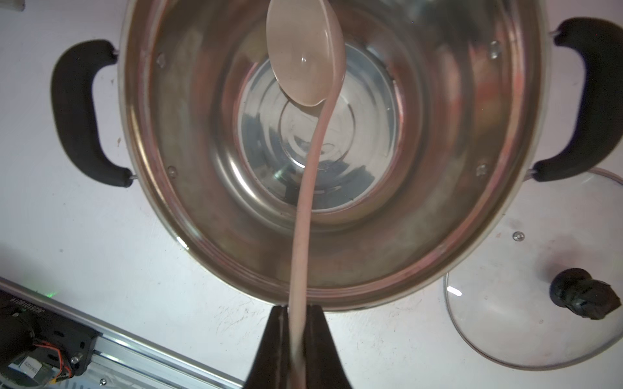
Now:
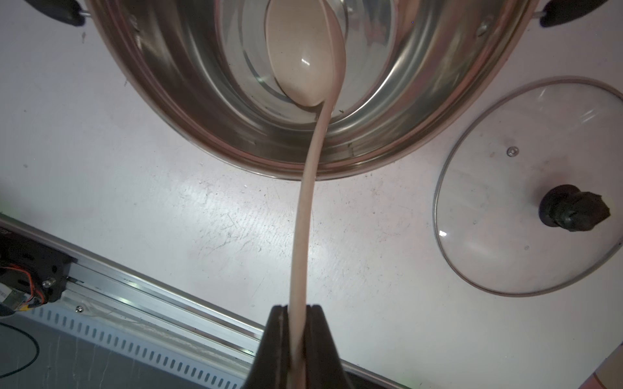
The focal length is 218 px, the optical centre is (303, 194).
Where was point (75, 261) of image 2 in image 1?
[101, 335]
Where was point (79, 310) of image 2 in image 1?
[103, 383]
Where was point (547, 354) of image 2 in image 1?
out of view
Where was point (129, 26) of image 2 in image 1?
[169, 176]
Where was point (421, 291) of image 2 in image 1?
[436, 364]
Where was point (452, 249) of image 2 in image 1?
[465, 320]
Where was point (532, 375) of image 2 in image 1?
out of view
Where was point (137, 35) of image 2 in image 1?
[175, 181]
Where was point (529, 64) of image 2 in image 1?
hidden
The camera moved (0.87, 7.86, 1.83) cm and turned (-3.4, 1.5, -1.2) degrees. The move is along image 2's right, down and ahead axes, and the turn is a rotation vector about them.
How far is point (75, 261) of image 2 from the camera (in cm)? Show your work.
Match in image 1: (101, 335)
Lens distortion: small, but non-square pixels can throw off triangulation
Depth by eye: about 29.5 cm
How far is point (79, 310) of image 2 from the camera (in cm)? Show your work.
Match in image 1: (103, 383)
Lens distortion: small, but non-square pixels can throw off triangulation
Depth by eye: about 30.9 cm
